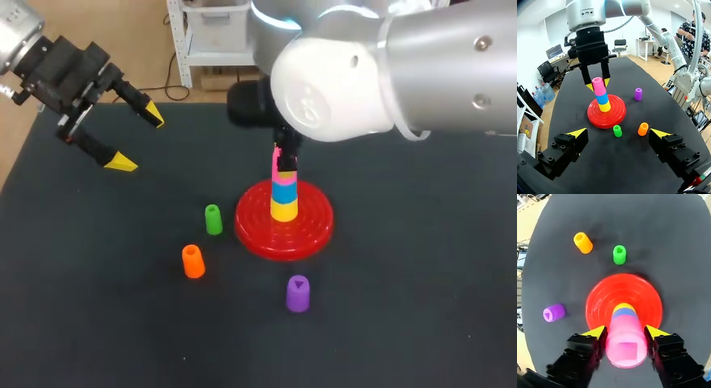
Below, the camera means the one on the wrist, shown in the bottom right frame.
What's the camera's distance to the point at x=607, y=256?
(A) 9.6 inches
(B) 3.7 inches
(C) 6.0 inches
(A) 9.6 inches

With the pink cylinder at x=627, y=344 as zero, what's the depth of the point at x=557, y=295?
(A) 3.3 inches
(B) 7.1 inches
(B) 7.1 inches

Which sits further from the lens, the point at x=692, y=338 or the point at x=639, y=352?
(A) the point at x=639, y=352
(B) the point at x=692, y=338
(B) the point at x=692, y=338

the camera and the point at x=564, y=209 more than 20 inches apart?
(A) Yes
(B) No
(B) No

